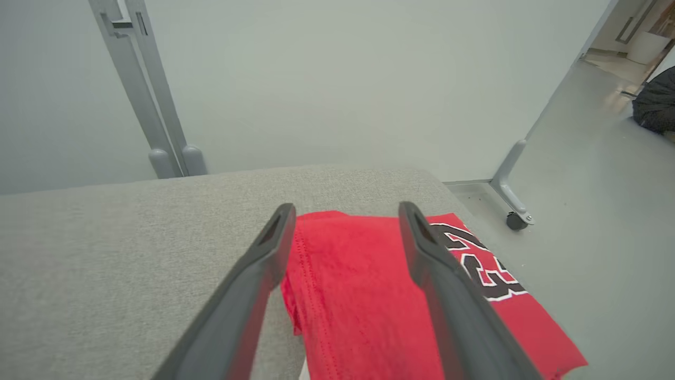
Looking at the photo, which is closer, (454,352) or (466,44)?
(454,352)

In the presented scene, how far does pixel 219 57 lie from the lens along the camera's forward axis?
49.7cm

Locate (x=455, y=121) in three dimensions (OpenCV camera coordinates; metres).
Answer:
(0.358, -0.201, 0.773)

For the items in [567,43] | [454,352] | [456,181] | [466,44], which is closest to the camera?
[454,352]

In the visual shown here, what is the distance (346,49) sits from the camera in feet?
1.819

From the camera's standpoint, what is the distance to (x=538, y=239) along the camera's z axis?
99.1 centimetres

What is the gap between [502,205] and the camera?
1.052 m

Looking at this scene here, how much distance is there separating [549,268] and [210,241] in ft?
3.656

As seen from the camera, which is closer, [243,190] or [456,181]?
[243,190]

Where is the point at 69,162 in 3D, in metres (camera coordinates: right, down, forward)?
(-0.570, -0.054, 0.535)

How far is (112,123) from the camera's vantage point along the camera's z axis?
51.4cm

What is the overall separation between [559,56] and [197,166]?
3.402 feet

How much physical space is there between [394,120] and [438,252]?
2.212 feet

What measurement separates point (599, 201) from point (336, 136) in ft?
4.201

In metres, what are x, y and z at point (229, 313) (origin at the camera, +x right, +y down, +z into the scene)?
(-0.026, 0.031, 0.064)

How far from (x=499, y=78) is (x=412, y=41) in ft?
1.027

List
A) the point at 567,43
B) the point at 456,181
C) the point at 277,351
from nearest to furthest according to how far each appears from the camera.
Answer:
1. the point at 277,351
2. the point at 567,43
3. the point at 456,181

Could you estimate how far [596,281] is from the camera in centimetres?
86.9

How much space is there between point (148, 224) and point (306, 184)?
0.612ft

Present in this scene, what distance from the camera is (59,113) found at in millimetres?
471

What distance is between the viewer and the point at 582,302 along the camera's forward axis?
2.573ft

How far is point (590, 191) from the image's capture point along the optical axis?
1.163 metres

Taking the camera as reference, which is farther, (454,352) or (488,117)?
(488,117)
